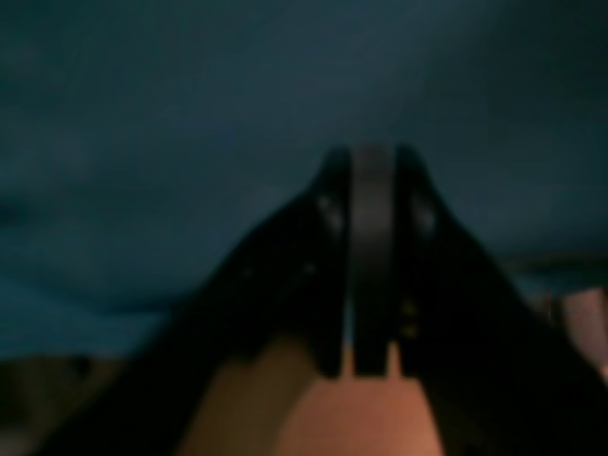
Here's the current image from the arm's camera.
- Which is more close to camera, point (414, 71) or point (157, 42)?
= point (414, 71)
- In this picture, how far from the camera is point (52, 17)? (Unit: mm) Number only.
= 209
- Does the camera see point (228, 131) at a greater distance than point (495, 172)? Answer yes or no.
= yes
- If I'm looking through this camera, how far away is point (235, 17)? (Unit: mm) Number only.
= 178
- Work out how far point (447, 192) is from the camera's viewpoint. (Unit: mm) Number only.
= 160
